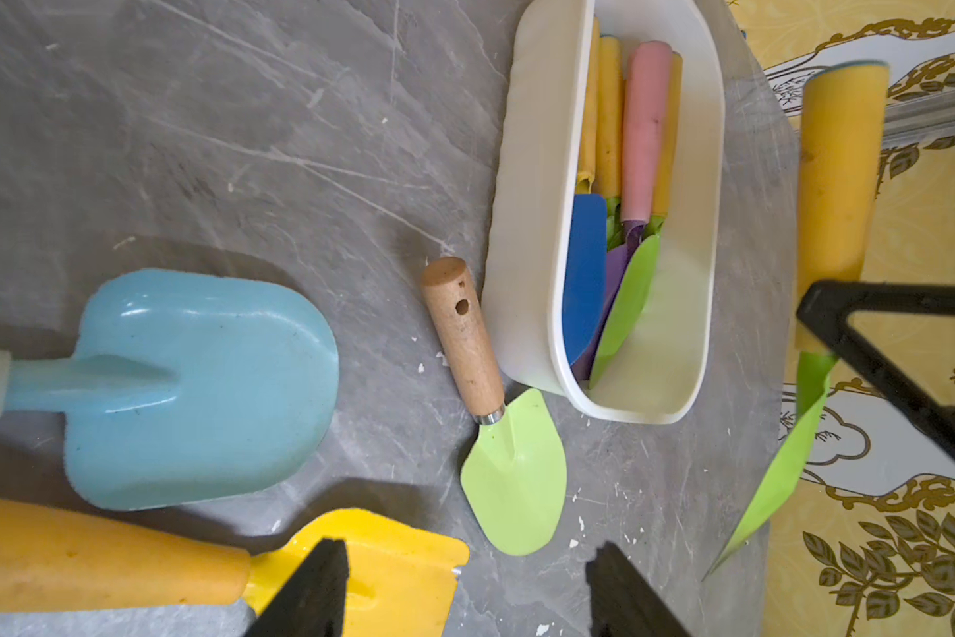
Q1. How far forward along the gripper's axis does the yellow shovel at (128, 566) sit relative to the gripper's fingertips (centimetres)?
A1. about 2.3 centimeters

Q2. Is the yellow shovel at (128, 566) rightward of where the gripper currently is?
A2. nope

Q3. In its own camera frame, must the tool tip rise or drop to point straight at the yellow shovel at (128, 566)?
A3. down

